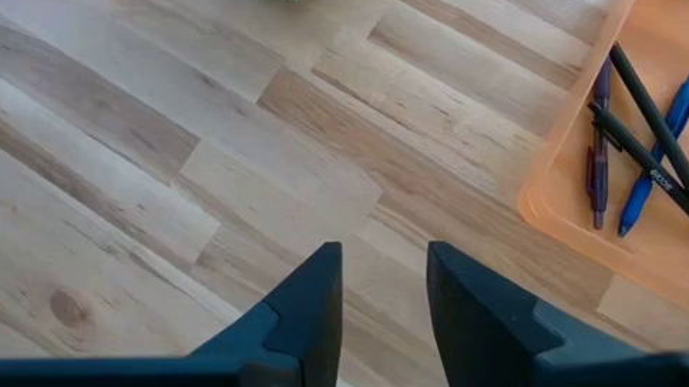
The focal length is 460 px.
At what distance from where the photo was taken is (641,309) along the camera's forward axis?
0.32m

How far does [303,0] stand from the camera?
36.9cm

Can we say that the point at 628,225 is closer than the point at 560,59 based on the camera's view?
Yes

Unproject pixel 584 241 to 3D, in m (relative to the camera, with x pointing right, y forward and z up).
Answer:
(0.167, 0.320, -0.033)

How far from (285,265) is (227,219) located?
0.05 meters

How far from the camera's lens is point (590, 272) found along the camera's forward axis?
1.066ft

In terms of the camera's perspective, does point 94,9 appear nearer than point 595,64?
No

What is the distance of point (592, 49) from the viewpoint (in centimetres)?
35.7

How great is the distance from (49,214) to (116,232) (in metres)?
0.05

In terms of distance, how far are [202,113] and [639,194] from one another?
0.33 meters

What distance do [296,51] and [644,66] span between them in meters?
0.27

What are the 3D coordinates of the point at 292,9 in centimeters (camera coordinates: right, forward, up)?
(-4.2, 36.7, 14.8)

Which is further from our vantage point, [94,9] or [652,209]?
[94,9]

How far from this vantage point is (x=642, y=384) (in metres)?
0.04

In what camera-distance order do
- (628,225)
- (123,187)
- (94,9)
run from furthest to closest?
(94,9) → (123,187) → (628,225)

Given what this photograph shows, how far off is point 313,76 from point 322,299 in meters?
0.30

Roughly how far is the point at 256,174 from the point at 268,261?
0.211 feet

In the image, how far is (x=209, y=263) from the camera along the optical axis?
331 millimetres

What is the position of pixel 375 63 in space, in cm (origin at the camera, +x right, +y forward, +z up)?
(2.4, 35.7, 10.2)

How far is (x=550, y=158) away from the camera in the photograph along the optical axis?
33.1 centimetres

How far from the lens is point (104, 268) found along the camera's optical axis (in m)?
0.33

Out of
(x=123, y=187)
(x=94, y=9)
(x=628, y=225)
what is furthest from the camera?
(x=94, y=9)

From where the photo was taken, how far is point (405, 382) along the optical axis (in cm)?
31.4
